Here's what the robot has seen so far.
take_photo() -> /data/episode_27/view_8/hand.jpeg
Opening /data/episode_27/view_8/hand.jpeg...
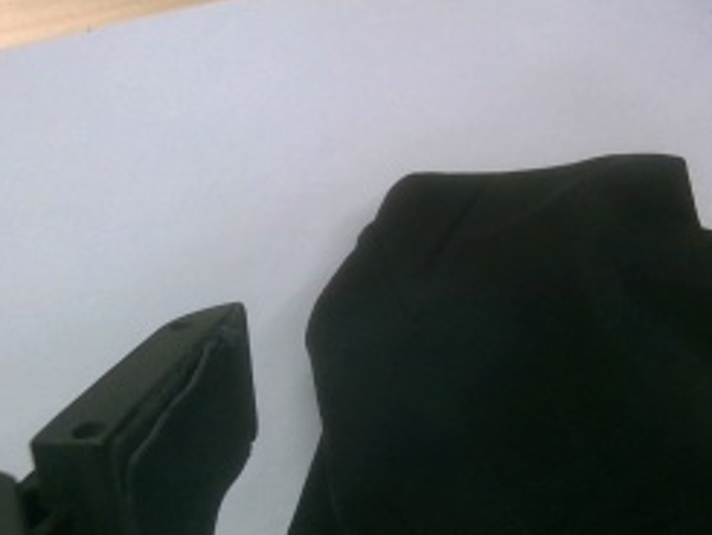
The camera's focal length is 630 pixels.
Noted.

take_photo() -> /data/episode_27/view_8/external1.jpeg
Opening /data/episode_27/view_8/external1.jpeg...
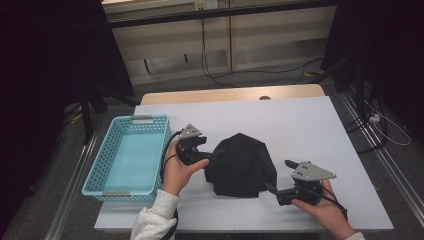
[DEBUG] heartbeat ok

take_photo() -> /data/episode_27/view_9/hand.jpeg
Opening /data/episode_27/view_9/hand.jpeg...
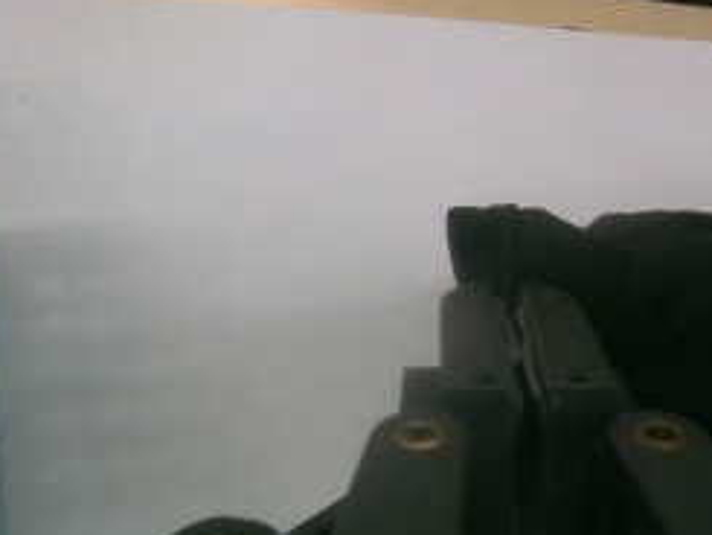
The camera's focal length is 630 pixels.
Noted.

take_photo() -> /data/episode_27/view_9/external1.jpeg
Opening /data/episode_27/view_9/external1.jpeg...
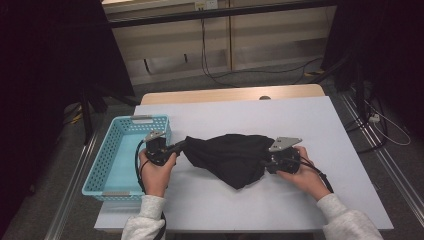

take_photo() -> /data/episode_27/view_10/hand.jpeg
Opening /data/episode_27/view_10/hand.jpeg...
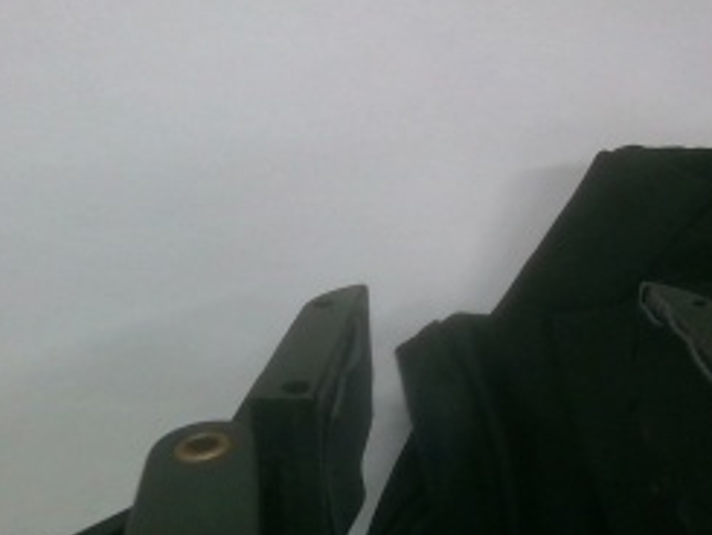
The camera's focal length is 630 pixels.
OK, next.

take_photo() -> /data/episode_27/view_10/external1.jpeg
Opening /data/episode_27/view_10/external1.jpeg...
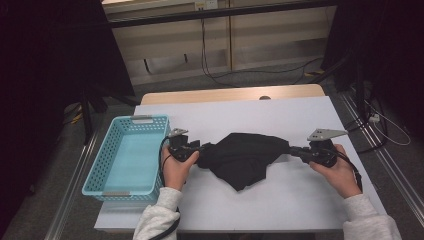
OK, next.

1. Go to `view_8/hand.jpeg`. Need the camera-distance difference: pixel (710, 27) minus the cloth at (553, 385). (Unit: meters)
0.216
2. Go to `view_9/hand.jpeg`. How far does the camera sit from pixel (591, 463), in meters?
0.073
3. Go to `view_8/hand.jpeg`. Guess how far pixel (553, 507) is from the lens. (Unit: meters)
0.163
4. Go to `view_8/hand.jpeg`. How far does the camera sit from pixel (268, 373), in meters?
0.206
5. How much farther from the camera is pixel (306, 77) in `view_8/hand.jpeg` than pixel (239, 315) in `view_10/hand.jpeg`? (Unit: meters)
0.166
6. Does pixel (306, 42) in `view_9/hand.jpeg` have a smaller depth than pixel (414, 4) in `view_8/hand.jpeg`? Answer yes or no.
yes
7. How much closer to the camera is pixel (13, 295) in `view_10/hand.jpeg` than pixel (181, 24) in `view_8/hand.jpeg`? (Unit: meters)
0.197
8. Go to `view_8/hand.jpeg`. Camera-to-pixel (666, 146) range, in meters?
0.309
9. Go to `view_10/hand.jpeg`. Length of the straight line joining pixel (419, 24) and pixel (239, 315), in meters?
0.159
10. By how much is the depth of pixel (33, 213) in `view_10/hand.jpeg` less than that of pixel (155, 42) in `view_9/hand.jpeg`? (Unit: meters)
0.139
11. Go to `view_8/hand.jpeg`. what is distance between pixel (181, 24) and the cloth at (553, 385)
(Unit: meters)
0.266
